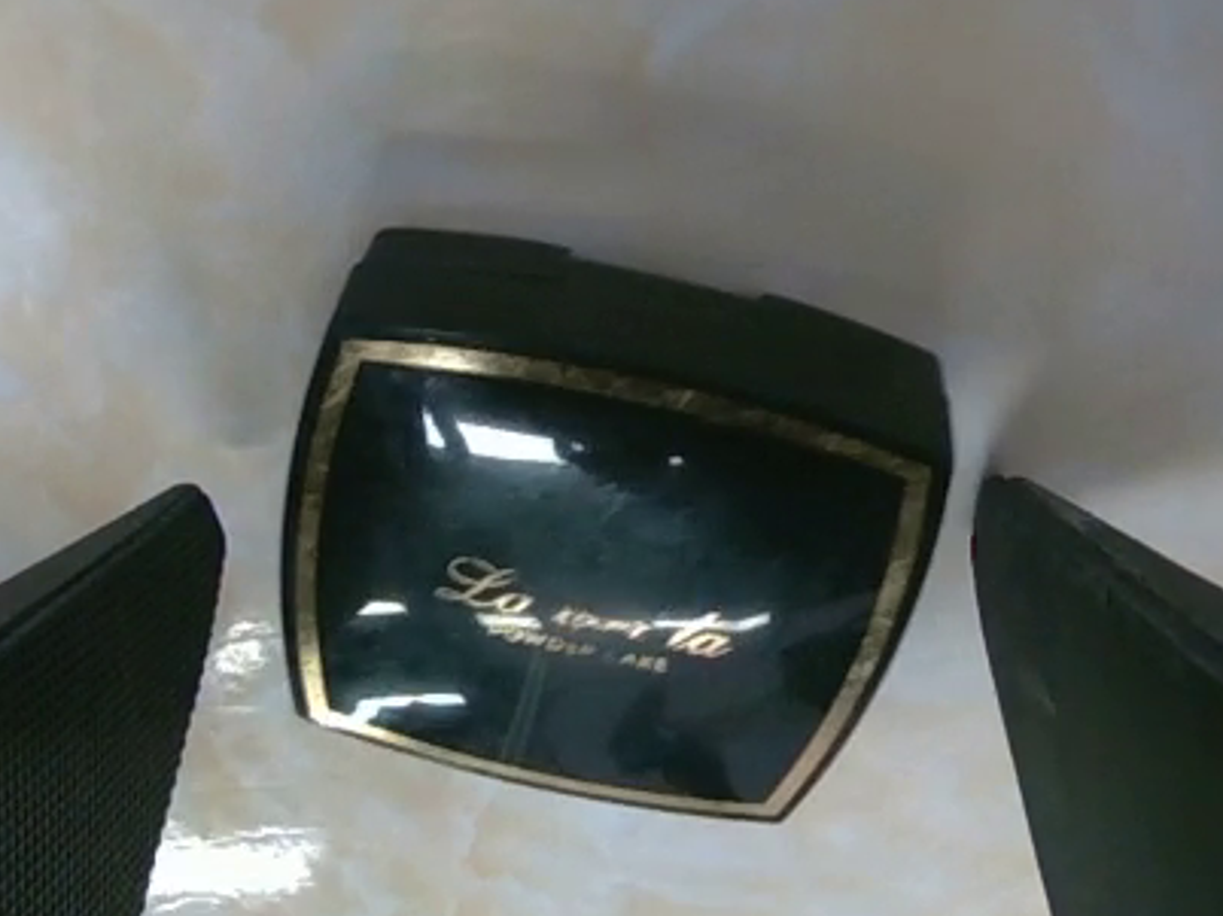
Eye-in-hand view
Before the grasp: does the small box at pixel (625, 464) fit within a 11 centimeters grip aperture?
yes
